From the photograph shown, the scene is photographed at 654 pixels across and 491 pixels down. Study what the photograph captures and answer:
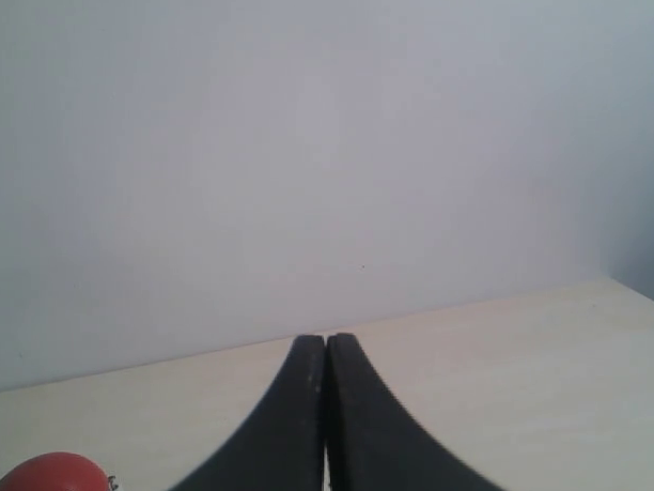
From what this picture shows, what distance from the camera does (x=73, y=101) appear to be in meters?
0.563

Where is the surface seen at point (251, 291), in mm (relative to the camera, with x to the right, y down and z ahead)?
(-96, 58, 670)

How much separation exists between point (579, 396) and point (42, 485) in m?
0.452

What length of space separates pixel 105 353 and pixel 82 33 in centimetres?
38.7

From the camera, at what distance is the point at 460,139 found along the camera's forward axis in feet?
2.034

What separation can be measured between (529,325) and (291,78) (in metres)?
0.398

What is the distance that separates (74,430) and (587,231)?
2.136 ft

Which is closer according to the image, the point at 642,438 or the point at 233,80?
the point at 642,438

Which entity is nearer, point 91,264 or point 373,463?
point 373,463

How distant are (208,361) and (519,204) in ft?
1.438

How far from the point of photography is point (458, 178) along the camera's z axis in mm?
639

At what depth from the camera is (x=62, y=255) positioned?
630 millimetres

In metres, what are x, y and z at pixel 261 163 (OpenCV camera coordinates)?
(-0.076, -0.096, 0.608)

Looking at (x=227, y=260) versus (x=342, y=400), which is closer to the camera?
(x=342, y=400)

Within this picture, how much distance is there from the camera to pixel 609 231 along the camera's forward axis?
685 millimetres

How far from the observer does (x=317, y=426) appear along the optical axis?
85 millimetres

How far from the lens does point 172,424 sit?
55.7 cm

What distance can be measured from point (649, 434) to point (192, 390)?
0.450 meters

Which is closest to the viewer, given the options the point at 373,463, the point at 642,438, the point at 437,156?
the point at 373,463

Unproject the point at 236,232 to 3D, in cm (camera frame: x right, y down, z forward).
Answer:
(-11.0, -1.6, 63.8)

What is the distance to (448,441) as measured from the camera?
466 mm

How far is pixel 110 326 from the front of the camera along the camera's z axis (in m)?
0.671

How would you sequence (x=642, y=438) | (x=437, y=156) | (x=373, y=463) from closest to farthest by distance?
(x=373, y=463)
(x=642, y=438)
(x=437, y=156)
